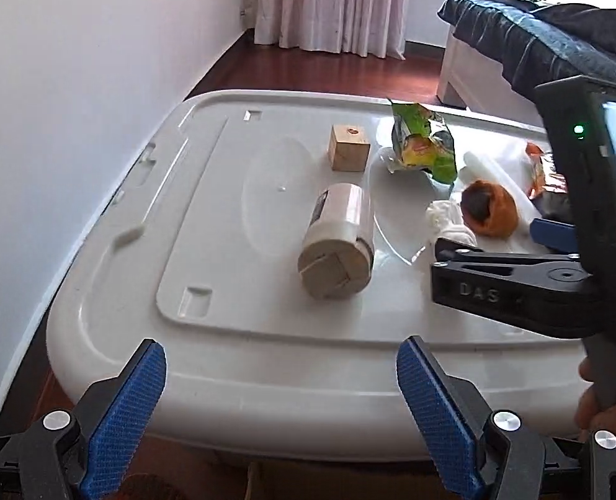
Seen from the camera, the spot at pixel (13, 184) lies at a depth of 426mm.
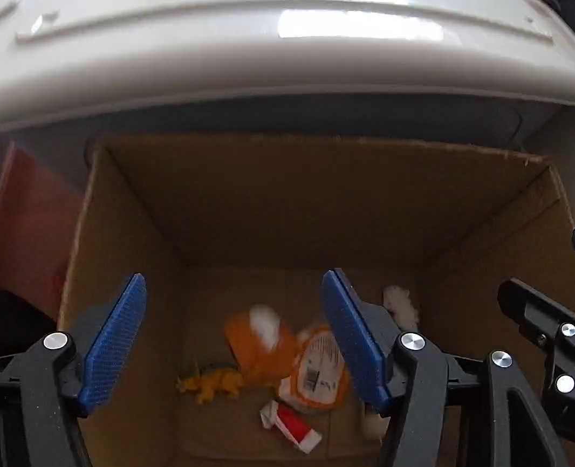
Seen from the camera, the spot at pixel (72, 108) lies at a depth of 143mm.
